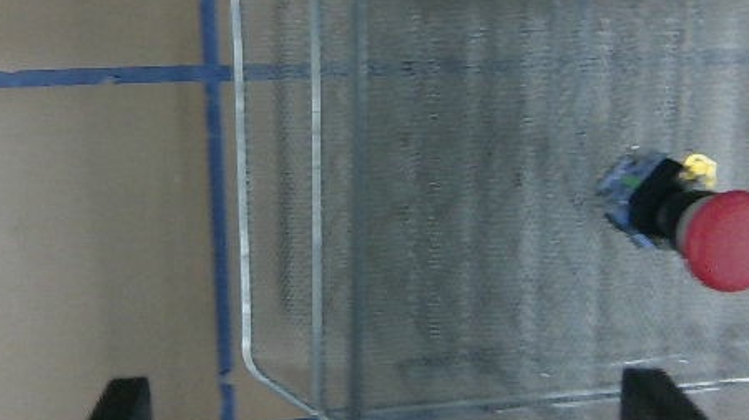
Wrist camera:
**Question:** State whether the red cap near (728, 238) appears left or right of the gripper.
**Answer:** right

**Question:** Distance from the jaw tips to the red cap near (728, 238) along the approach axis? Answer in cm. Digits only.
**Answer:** 12.5

